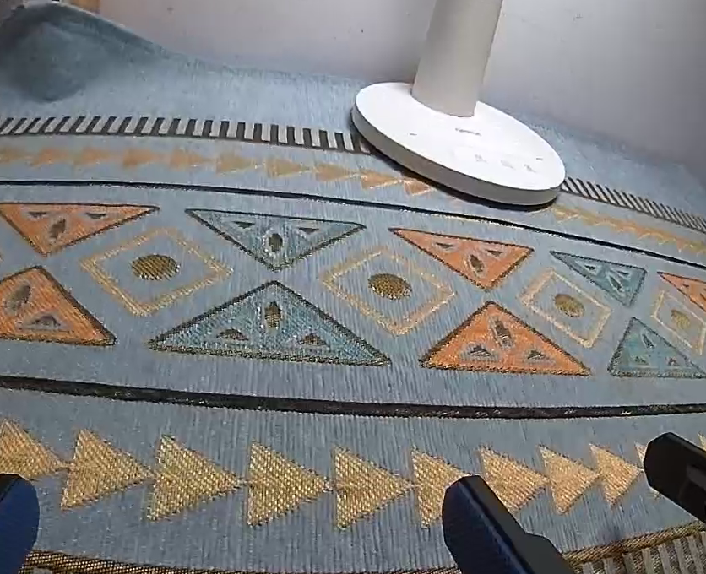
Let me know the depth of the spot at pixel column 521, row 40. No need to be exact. About 16 in.
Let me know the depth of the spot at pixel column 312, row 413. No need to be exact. About 6 in.
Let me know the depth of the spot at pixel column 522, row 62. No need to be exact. About 16 in.
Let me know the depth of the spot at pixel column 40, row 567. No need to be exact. About 4 in.
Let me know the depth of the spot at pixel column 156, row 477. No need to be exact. About 5 in.
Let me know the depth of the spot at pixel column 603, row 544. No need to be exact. About 6 in.
